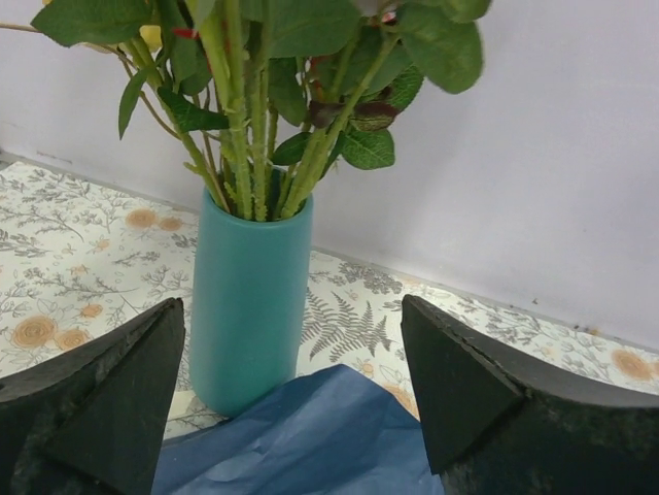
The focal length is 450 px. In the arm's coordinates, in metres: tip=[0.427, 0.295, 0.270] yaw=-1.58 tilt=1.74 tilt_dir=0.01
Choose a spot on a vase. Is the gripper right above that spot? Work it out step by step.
Vase: pixel (251, 253)
Where the gripper would land: below the picture
Gap right in the picture ≈ -0.019 m
Gap up in the picture ≈ 0.107 m
Picture right, in the arm's axes = (cos(yaw), sin(yaw)) = (cos(-1.58), sin(-1.58)) = (-0.009, -1.000)
Picture up, in the arm's axes = (-sin(yaw), cos(yaw)) = (1.000, -0.009)
Move = gap right · picture right + gap up · picture up = -0.019 · (-0.009, -1.000) + 0.107 · (1.000, -0.009) = (0.107, 0.018) m
Target = tip + move = (0.427, 0.295) + (0.107, 0.018) = (0.534, 0.313) m
Distance to move = √(0.107² + 0.018²) = 0.109 m
Lined up (within 0.02 m)? 0.109 ≥ 0.02, so no
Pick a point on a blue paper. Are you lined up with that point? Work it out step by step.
Blue paper: pixel (326, 438)
Where the gripper would land: below the picture
Gap right in the picture ≈ 0.039 m
Gap up in the picture ≈ 0.042 m
Picture right, in the arm's axes = (cos(yaw), sin(yaw)) = (cos(-1.58), sin(-1.58)) = (-0.009, -1.000)
Picture up, in the arm's axes = (-sin(yaw), cos(yaw)) = (1.000, -0.009)
Move = gap right · picture right + gap up · picture up = 0.039 · (-0.009, -1.000) + 0.042 · (1.000, -0.009) = (0.042, -0.039) m
Target = tip + move = (0.427, 0.295) + (0.042, -0.039) = (0.469, 0.256) m
Distance to move = √(0.042² + (-0.039)²) = 0.057 m
Lined up (within 0.02 m)? 0.057 ≥ 0.02, so no
